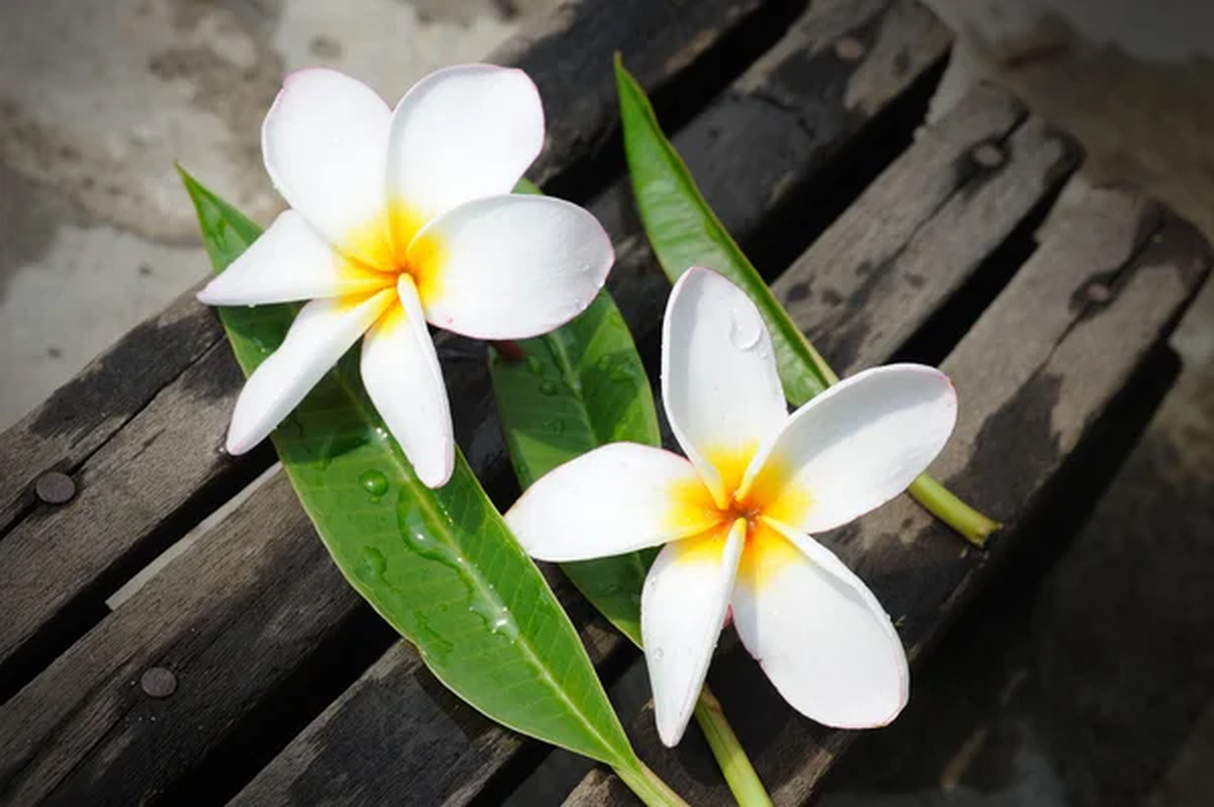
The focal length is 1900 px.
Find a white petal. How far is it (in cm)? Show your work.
Position in the image: (719, 377)
Opposite edges: (703, 270), (727, 502)
Size in the image = √((727 - 703)² + (502 - 270)²) = 233 px
Actual size ≈ 7.4 cm
Depth = focal length · actual size / size in the image = 1900 · 7.4 / 233 = 60.3 cm
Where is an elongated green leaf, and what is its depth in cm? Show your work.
Position in the image: (425, 545)
Opposite edges: (183, 172), (620, 767)
Size in the image = √((620 - 183)² + (767 - 172)²) = 738 px
Actual size ≈ 24.5 cm
Depth = focal length · actual size / size in the image = 1900 · 24.5 / 738 = 63.1 cm
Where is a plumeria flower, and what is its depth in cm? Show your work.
Position in the image: (749, 512)
Opposite edges: (705, 270), (794, 706)
Size in the image = √((794 - 705)² + (706 - 270)²) = 445 px
Actual size ≈ 13.9 cm
Depth = focal length · actual size / size in the image = 1900 · 13.9 / 445 = 59.3 cm
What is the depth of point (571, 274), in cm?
60.4
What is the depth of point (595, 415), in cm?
66.7
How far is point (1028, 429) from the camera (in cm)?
72.8
